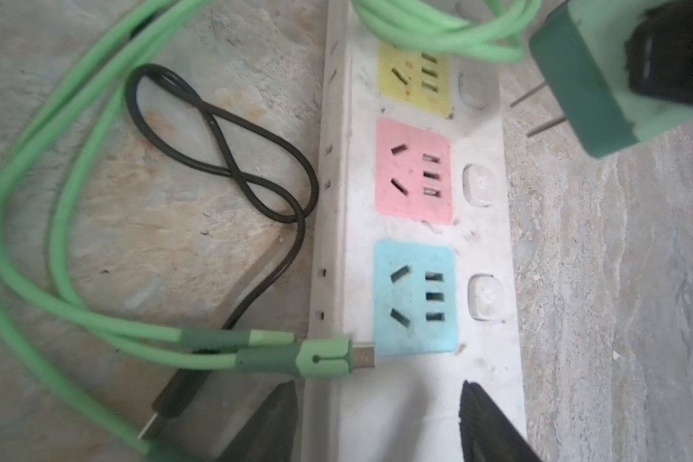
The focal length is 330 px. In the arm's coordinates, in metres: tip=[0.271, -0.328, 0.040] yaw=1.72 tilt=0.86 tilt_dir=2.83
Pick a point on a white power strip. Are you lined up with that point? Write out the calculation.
White power strip: at (380, 417)
Where the gripper would land if lowered vertically: (371, 399)
Offset right in the picture ≈ 0.003 m
Offset up in the picture ≈ -0.005 m
Picture right, in the arm's axes = (cos(yaw), sin(yaw)) = (cos(1.72), sin(1.72)) = (-0.149, 0.989)
Picture up, in the arm's axes = (-sin(yaw), cos(yaw)) = (-0.989, -0.149)
Move = offset right × picture right + offset up × picture up = 0.003 × (-0.149, 0.989) + (-0.005) × (-0.989, -0.149) = (0.004, 0.004) m
Target = tip + move = (0.271, -0.328) + (0.004, 0.004) = (0.275, -0.324) m
Length of the move = √(0.004² + 0.004²) = 0.006 m
Lined up (within 0.02 m)? 0.006 < 0.02, so yes
